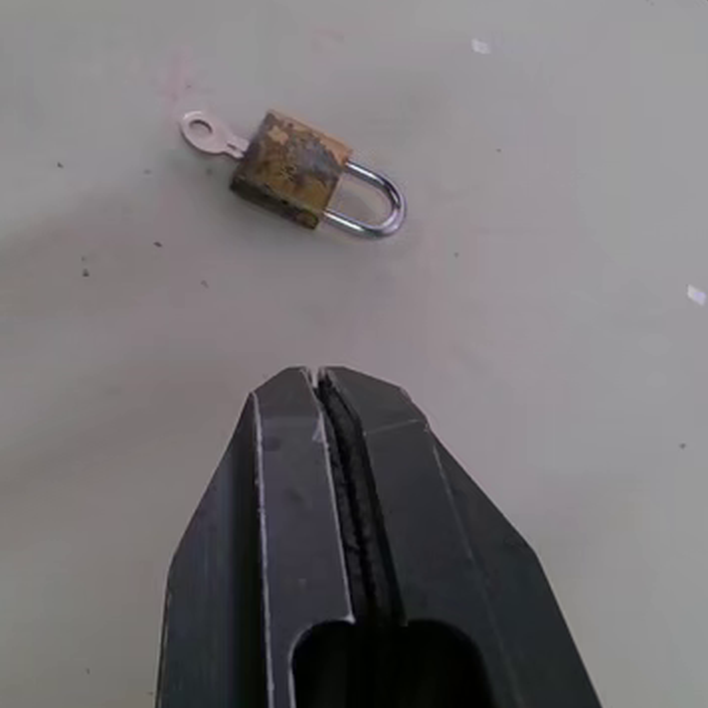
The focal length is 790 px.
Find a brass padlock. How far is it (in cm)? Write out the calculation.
Position in the image: (291, 168)
Opposite edges: (184, 115), (401, 224)
Span in pixels = sqrt((401 - 184)**2 + (224 - 115)**2) = 243 px
True span ~ 6.1 cm
Distance = focal length * true span / span in pixels = 790 * 6.1 / 243 = 19.8 cm
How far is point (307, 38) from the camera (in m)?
0.218
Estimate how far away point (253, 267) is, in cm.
18.4
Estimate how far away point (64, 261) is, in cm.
17.4
